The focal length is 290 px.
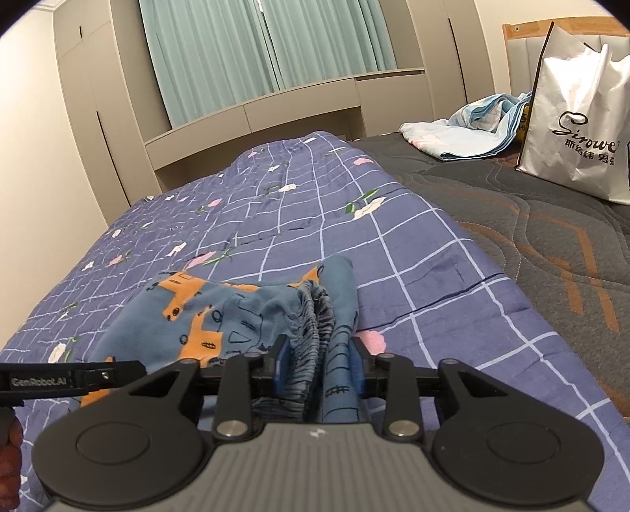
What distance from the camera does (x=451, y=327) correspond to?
0.187m

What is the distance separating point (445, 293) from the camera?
21.6cm

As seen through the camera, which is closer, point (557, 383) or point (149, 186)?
point (557, 383)

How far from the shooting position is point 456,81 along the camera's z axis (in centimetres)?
142.5

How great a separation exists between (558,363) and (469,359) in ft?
0.201

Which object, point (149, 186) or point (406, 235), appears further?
point (149, 186)

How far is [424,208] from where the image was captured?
31.0 cm

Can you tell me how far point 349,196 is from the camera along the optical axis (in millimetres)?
437

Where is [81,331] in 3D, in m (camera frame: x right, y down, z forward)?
(-0.358, 0.086, 0.325)

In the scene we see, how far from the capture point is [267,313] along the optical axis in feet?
0.620

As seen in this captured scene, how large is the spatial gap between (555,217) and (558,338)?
287mm

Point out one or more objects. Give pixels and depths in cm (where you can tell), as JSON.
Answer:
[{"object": "white bag", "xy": [579, 117]}, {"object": "crumpled light blue cloth", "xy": [468, 130], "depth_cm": 75.9}, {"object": "elastic waistband", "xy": [315, 315]}]

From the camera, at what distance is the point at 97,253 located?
692 millimetres

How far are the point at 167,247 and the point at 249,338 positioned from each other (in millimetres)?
425

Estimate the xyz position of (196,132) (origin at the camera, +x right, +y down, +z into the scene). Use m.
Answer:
(-0.738, -0.851, 1.495)

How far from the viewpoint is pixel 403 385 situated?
0.075 m

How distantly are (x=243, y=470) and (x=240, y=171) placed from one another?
1.031 m

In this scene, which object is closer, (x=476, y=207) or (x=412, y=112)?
(x=476, y=207)
